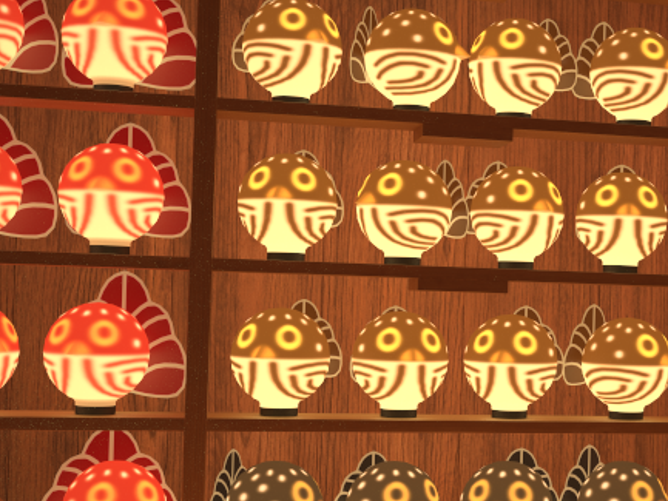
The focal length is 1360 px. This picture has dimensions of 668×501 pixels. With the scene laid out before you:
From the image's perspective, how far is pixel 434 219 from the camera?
6.41ft

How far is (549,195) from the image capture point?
1968mm

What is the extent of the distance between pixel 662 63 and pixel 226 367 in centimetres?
101

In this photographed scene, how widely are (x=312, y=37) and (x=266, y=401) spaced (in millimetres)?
512

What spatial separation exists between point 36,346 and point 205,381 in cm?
69

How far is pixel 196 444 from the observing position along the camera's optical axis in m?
1.91

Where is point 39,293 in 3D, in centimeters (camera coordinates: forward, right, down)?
(252, -51, 8)

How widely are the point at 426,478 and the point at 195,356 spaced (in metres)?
0.37

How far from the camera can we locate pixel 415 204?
76.3 inches

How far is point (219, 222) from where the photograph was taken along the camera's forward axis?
2.55 meters

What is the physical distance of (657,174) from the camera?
262 centimetres

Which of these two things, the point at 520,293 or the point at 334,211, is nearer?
the point at 334,211

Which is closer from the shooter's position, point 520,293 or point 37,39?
point 37,39

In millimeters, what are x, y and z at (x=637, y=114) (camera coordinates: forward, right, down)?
(2010, 452, -205)

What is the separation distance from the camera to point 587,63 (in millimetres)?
2078

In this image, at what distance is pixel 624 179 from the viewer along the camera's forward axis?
1.99 meters

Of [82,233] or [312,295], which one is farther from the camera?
[312,295]

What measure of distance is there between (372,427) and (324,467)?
0.64 m

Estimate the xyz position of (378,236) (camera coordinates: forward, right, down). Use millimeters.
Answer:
(1968, 64, -20)

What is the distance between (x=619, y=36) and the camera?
201 cm

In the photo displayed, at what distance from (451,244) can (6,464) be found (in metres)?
0.88
